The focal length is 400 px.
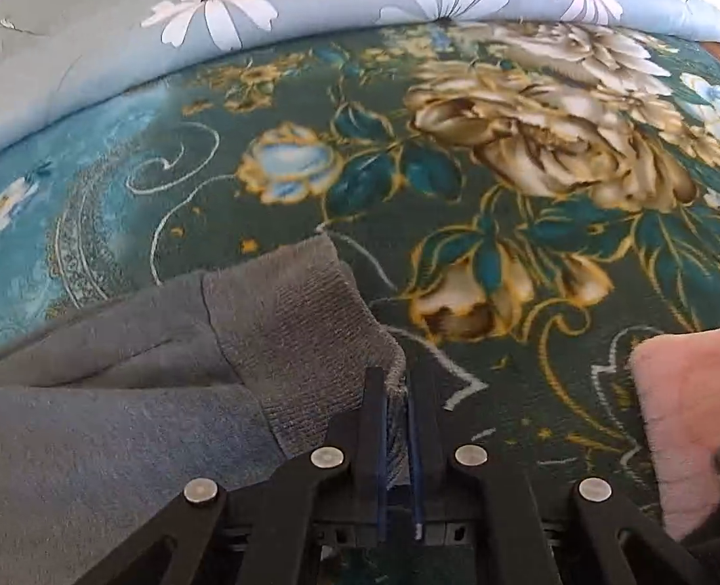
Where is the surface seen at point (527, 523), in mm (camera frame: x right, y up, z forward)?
(28, -40, 56)

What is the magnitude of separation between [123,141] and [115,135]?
0.02 meters

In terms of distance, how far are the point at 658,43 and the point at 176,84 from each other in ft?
2.11

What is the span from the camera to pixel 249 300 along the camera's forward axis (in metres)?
0.17

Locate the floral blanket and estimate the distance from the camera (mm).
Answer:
[522, 217], 206 mm

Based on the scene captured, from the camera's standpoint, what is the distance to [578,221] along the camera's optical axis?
7.91 inches

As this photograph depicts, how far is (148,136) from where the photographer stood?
295 millimetres

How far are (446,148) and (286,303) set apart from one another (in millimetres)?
150

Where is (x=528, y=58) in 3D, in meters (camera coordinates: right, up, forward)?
(0.164, 0.233, 0.323)

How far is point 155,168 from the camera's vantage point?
26.6 centimetres

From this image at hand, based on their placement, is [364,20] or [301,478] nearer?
[301,478]

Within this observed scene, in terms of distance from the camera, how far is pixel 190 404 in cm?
14.9

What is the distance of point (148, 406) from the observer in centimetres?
14.9

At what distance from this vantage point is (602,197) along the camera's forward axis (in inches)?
8.31

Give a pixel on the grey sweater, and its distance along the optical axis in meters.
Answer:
(63, 414), 0.149 meters

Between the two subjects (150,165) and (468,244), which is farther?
(150,165)

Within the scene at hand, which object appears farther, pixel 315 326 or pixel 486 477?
pixel 315 326

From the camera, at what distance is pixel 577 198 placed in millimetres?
211

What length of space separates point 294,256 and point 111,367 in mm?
106
